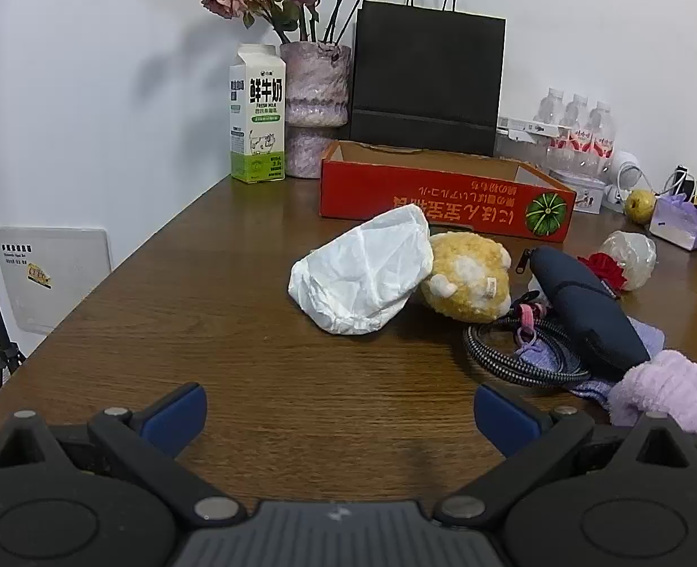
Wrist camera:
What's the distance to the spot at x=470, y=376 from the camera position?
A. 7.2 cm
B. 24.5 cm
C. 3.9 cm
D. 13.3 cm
B

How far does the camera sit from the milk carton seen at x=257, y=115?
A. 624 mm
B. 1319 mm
A

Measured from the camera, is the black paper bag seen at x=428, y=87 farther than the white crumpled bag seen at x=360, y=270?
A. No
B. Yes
B

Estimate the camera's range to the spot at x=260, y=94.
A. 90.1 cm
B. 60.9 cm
B

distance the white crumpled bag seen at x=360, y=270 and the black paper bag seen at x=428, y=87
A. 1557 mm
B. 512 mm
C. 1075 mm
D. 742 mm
B

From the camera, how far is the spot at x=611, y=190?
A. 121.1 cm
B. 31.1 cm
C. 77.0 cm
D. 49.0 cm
C

